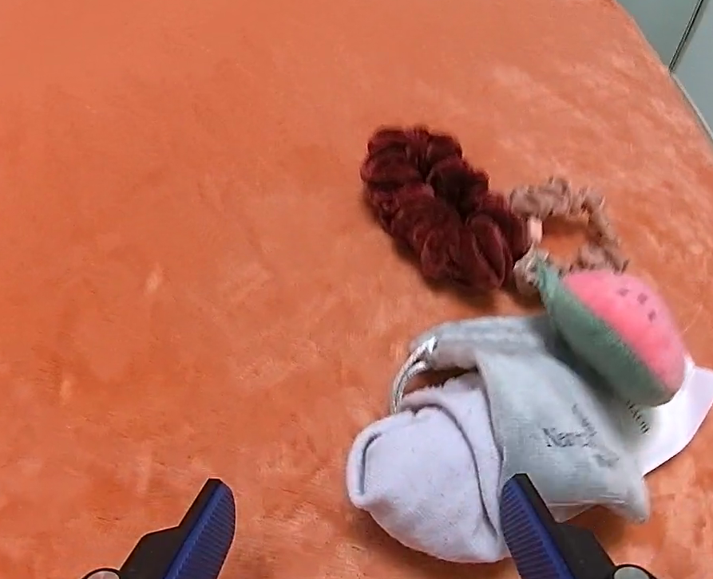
**Question:** When you look at this picture and think about how far things are from the camera, which would you say is nearer, the orange bed cover at x=58, y=250 or the pink watermelon plush at x=623, y=332? Format: JSON
**Answer:** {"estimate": "pink watermelon plush"}

**Question:** When you look at this picture and think about how far things are from the camera, which would you say is nearer, the white paper slip at x=686, y=407 or the grey-white cloth pouch at x=547, y=407? Format: JSON
**Answer:** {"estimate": "grey-white cloth pouch"}

**Question:** When you look at this picture and think about how far things are from the camera, which would you say is nearer, the beige scrunchie at x=575, y=209 or the point at x=108, y=506? Format: JSON
**Answer:** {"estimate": "point at x=108, y=506"}

**Question:** When you look at this picture and think about how far things are from the camera, which would you say is nearer, the point at x=461, y=135 or the dark red scrunchie at x=435, y=218? Format: JSON
**Answer:** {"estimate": "dark red scrunchie at x=435, y=218"}

**Question:** When you look at this picture and think about how far things are from the camera, which would you say is nearer, the point at x=682, y=135 or the point at x=521, y=529? Format: JSON
**Answer:** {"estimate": "point at x=521, y=529"}

**Question:** When you look at this picture and think about how far things are from the camera, which would you say is nearer, the point at x=604, y=515 or the point at x=106, y=307? Format: JSON
**Answer:** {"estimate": "point at x=604, y=515"}

**Question:** Report the depth value at the point at x=257, y=508. Answer in millimeters. Format: JSON
**Answer:** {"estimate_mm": 143}

**Question:** Any idea how far the point at x=108, y=506 is from the pink watermelon plush at x=623, y=332, in millimeters? Format: JSON
**Answer:** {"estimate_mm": 173}

